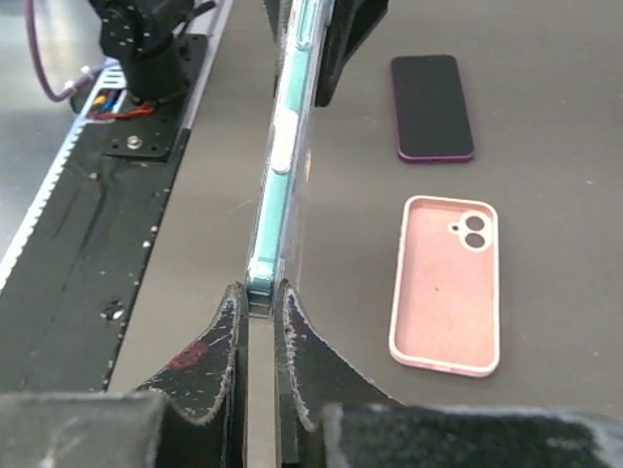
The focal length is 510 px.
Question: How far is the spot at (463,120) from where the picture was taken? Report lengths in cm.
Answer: roughly 50.3cm

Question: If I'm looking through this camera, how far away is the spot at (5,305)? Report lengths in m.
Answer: roughly 0.407m

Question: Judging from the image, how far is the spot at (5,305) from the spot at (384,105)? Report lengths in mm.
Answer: roughly 399mm

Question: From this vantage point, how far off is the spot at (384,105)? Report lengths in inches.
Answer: roughly 20.9in

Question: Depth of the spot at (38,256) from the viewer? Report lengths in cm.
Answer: roughly 43.3cm

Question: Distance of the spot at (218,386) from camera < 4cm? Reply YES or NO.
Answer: NO

